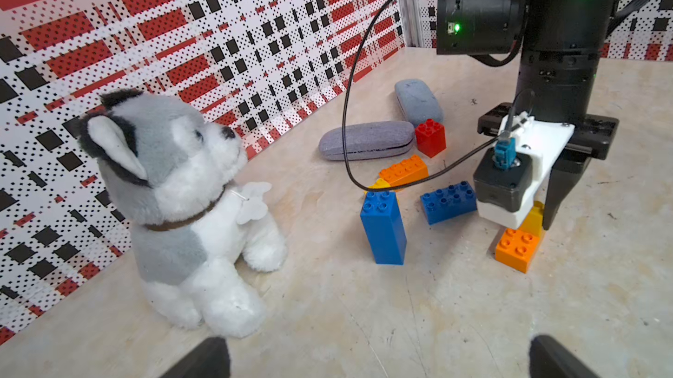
### Is the right half of the image free of the stuffed dog? Answer in JSON.
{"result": "yes"}

### Scanning the camera image from right to left, does the stuffed dog show up earlier than the gripper? Answer in JSON.
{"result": "no"}

### Would pushing the orange brick at pixel (x=517, y=246) away from the blue brick at pixel (x=381, y=216) send it rightward in this image? Answer in JSON.
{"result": "yes"}

### Which direction, left or right, is a sideways-moving arm going if it passes over the orange brick at pixel (x=517, y=246) before the blue brick at pixel (x=381, y=216)? Answer in JSON.
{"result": "left"}

### If the image is covered over from the top downward, is the stuffed dog hidden before the blue brick at pixel (x=381, y=216)? Answer in JSON.
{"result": "yes"}

